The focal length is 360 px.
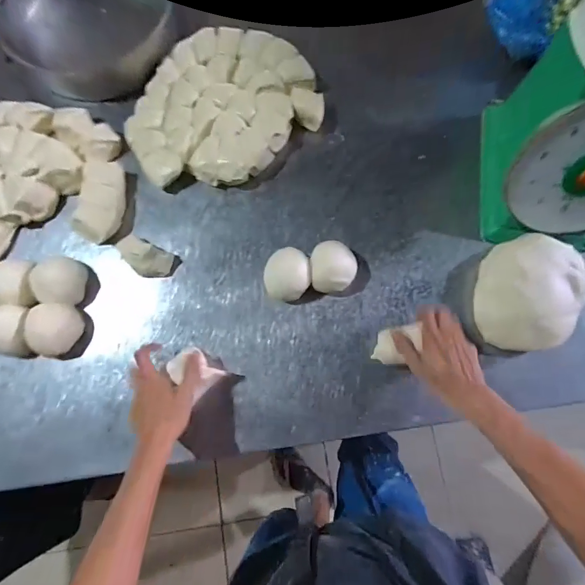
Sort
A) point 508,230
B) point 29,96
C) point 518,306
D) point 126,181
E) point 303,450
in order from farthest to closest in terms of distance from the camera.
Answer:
point 303,450 > point 29,96 > point 126,181 > point 508,230 > point 518,306

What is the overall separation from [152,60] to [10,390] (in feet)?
1.97

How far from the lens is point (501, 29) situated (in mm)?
587

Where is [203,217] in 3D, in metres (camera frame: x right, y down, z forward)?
(-0.149, -0.125, 0.605)

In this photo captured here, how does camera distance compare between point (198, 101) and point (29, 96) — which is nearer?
point (198, 101)

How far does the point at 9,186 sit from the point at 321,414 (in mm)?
611

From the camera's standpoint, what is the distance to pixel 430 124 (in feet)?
2.02

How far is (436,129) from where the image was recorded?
61.5cm

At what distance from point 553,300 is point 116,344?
65.0 cm

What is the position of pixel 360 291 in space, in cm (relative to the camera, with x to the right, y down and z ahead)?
(11.0, -0.1, 58.2)

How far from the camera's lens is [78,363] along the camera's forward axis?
0.56m

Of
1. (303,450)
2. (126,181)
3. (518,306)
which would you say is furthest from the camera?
(303,450)

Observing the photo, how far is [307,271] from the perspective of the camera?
1.774ft

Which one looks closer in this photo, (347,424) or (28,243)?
(347,424)

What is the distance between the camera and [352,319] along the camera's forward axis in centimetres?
57.3

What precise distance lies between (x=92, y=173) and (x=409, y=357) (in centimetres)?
57.0

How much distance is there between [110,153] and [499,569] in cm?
155.7

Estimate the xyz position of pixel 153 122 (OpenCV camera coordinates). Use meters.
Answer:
(-0.236, -0.290, 0.613)

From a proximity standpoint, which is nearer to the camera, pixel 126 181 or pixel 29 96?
pixel 126 181

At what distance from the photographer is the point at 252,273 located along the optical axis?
0.59 m

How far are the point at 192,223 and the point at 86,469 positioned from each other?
0.41m

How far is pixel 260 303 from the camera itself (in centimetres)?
58.5

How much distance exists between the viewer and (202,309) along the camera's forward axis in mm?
581
